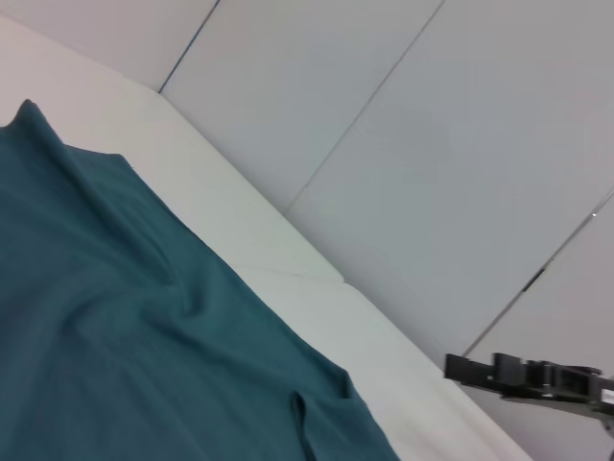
What's the camera depth reading for the point at (438,303) (millimeters)? A rough figure will do. Just the number. 887
Between the point at (541,20) and the point at (268,100), which is nearer the lens? point at (541,20)
Check if the point at (188,257) is closer to camera than the point at (167,201). yes
